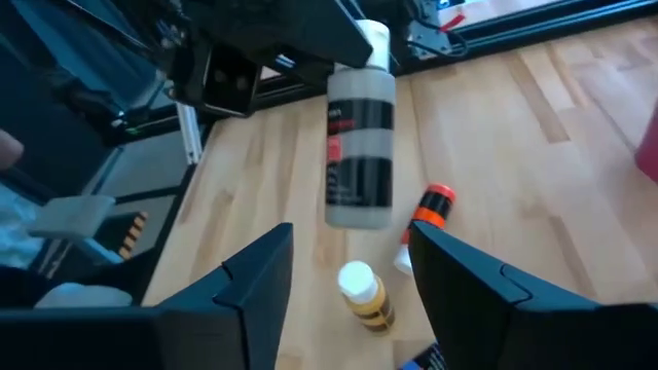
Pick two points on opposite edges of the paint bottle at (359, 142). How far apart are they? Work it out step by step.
Actual size ≈ 9.7 cm
Edges: (358, 227), (362, 19)
Apparent size = sqrt((362 - 358)^2 + (227 - 19)^2) = 208 px
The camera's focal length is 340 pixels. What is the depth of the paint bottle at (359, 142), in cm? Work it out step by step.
Distance = focal length * actual size / apparent size = 340 * 9.7 / 208 = 15.9 cm
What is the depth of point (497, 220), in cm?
34.9
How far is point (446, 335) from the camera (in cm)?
8.5
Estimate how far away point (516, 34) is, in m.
0.51
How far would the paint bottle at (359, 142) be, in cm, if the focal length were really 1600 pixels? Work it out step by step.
Distance = focal length * actual size / apparent size = 1600 * 9.7 / 208 = 74.6 cm
